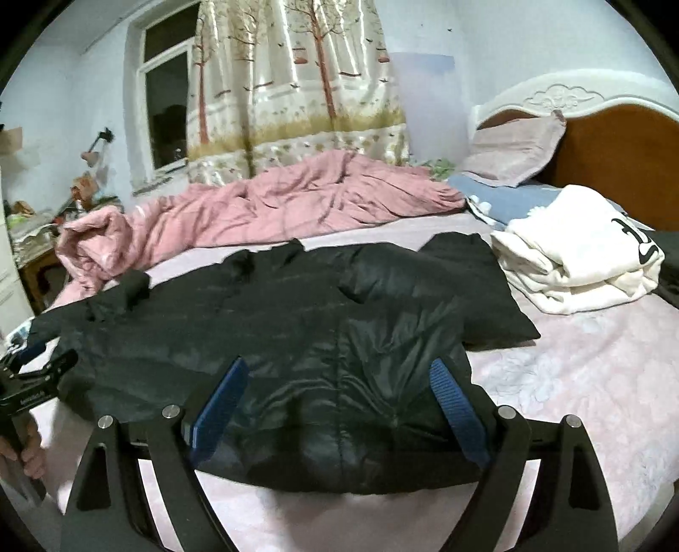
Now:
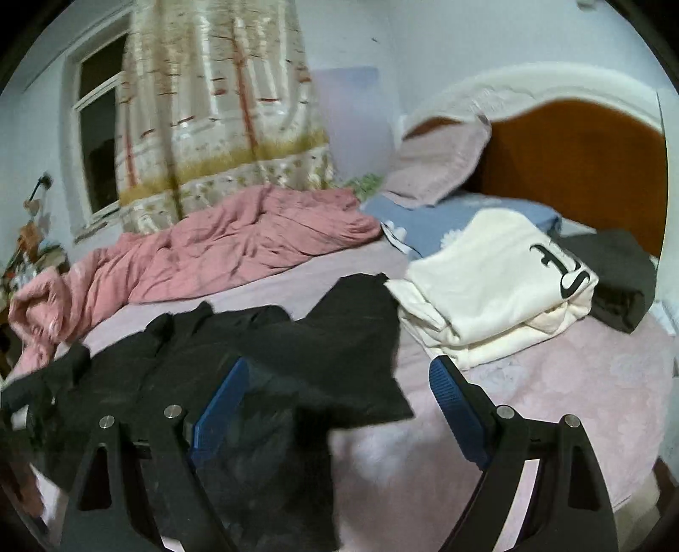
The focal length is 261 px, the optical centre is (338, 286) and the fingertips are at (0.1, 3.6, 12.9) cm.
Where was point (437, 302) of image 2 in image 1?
[545, 248]
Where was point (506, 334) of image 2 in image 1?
[599, 286]
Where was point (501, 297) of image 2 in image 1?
[596, 252]
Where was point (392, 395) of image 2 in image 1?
[521, 316]
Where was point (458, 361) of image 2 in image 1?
[562, 304]
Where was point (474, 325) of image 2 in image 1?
[577, 270]
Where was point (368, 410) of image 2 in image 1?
[503, 324]
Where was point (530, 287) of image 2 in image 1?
[616, 247]
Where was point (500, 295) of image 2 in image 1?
[594, 250]
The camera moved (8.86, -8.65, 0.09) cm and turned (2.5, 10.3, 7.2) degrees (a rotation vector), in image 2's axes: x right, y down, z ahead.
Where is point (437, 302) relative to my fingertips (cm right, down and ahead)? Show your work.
Match in image 1: (545, 248)
Lens distortion: too large to triangulate
Estimated depth ≈ 30.0 cm
Right of the camera ≈ 12.0 cm
Down from the camera ≈ 2.0 cm
Offset = (right, down, depth) - fingertips = (12.0, 2.0, 30.0) - (0.1, 3.6, 12.9) = (11.9, -1.6, 17.1) cm
Between the fingers? no
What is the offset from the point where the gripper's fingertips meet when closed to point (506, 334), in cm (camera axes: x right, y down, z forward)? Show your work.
Match in image 1: (599, 286)
Lens distortion: too large to triangulate
Estimated depth ≈ 26.6 cm
Right of the camera ≈ 20.4 cm
Down from the camera ≈ 5.9 cm
Offset = (right, down, depth) - fingertips = (20.4, 5.9, 26.6) - (0.1, 3.6, 12.9) = (20.3, 2.3, 13.7) cm
Between the fingers? no
